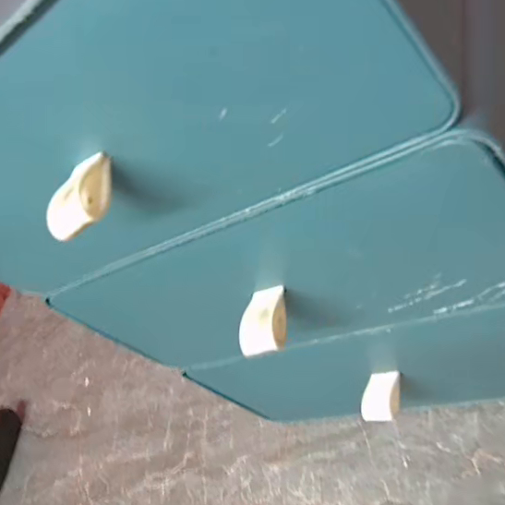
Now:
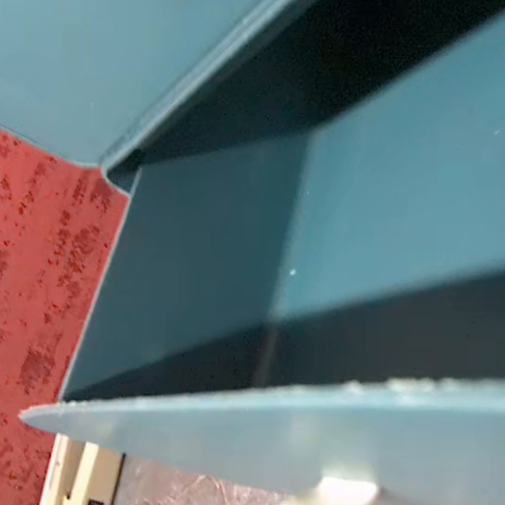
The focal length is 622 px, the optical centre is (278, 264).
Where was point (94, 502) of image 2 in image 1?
out of view
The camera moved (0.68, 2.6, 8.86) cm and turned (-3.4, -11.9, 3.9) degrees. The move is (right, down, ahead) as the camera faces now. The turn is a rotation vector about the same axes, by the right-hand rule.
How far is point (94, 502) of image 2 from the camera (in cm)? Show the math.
In image 1: out of view, so can't triangulate
Depth ≈ 44.4 cm
